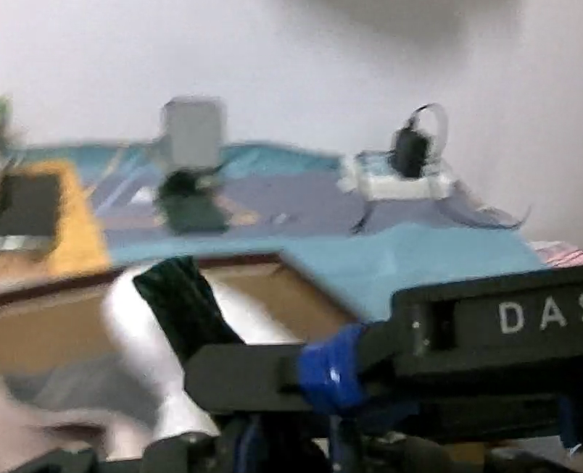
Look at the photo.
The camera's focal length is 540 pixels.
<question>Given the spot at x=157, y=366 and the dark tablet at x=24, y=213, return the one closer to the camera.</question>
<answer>the spot at x=157, y=366</answer>
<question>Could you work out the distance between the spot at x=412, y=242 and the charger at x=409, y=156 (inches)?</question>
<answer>approx. 6.1 inches</answer>
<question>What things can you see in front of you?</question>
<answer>I can see a white power strip with a black plug and cable, an upright grey object, a blue and grey covered surface, an open box with white and grey items in it, a dark green object, and part of a black gripper.</answer>
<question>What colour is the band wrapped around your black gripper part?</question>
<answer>Bright blue.</answer>
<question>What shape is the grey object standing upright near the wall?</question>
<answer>It is roughly a rectangle with rounded corners.</answer>
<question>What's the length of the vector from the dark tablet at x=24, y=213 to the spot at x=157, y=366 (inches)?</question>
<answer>approx. 14.2 inches</answer>
